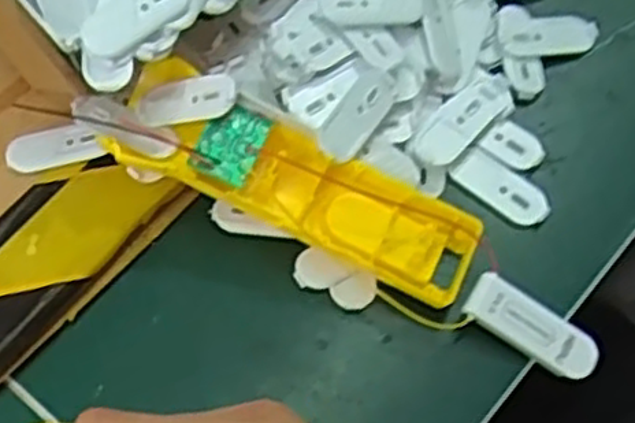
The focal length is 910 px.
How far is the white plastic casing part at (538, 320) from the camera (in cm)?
37.2
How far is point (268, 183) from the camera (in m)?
0.370
